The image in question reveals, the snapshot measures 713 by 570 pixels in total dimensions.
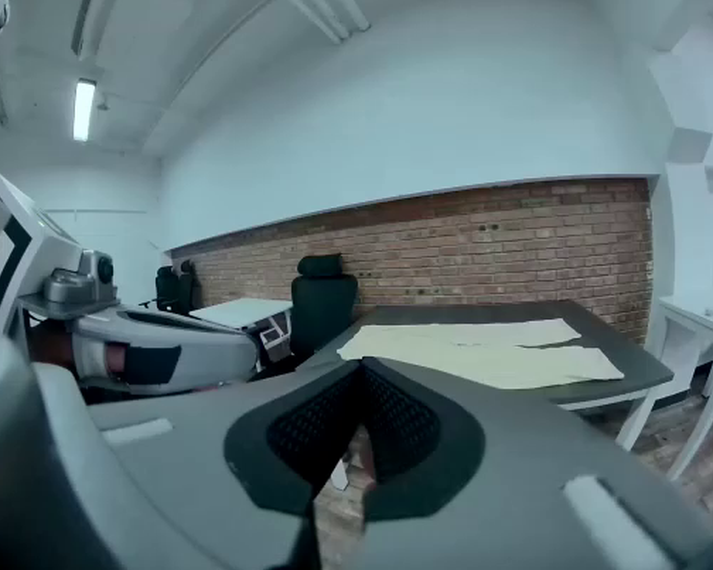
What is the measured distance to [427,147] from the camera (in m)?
0.964

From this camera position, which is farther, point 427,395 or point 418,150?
point 418,150

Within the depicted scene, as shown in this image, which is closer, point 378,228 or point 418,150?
point 418,150

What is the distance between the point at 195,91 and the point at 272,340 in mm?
3462

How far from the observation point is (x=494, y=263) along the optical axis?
106.1 cm

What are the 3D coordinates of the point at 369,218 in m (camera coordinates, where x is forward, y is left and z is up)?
(1.340, -0.087, 0.433)

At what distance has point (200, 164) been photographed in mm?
1975

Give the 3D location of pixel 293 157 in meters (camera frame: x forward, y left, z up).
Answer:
(1.358, 0.472, 0.920)

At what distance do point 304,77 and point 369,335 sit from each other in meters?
1.897

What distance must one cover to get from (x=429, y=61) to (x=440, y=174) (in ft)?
2.479

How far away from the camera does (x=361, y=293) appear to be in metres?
1.475

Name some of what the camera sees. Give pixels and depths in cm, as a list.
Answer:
- pants [491,354]: 64.5 cm

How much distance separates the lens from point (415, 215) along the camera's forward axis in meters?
1.207

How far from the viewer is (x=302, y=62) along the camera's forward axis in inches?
45.40

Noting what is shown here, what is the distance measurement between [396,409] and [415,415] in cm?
1.3

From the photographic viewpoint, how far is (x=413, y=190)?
3.455 ft

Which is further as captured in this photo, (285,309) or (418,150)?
(285,309)

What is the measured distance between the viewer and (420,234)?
3.992 ft
